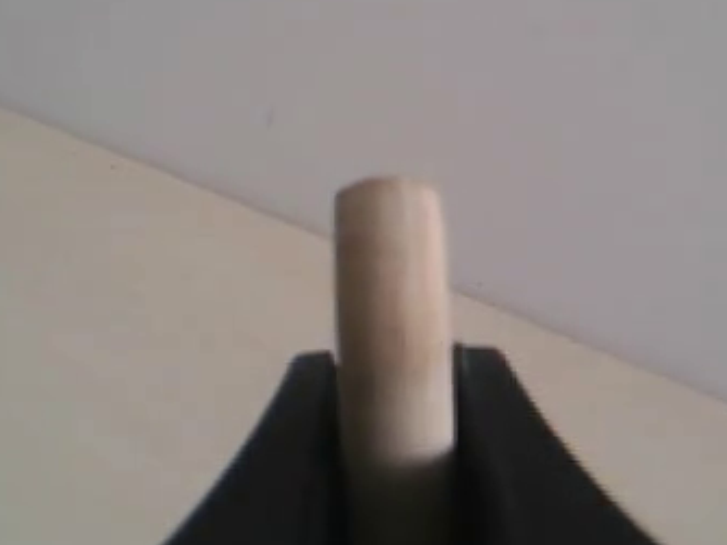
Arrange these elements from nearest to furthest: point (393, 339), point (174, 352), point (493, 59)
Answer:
point (393, 339) → point (174, 352) → point (493, 59)

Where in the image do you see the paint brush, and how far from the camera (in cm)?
(391, 289), 9.5 cm

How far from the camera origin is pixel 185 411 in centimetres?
35.6

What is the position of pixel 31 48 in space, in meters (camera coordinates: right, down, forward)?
(-0.143, -0.096, 0.457)

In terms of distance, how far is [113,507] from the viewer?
0.316 m

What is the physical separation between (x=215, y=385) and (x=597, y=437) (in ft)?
0.494

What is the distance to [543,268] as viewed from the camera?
0.458 m

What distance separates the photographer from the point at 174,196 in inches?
18.10

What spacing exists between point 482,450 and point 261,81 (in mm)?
364

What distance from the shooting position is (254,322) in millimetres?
407

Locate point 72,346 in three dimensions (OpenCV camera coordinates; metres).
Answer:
(-0.097, 0.024, 0.364)

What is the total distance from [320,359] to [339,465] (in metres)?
0.019

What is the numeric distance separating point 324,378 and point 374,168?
347mm

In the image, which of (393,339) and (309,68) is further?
(309,68)

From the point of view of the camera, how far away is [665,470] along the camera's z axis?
1.369ft

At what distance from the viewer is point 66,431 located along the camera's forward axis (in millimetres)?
334

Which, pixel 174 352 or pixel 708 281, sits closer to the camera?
pixel 174 352

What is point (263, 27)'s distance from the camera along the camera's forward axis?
430 millimetres
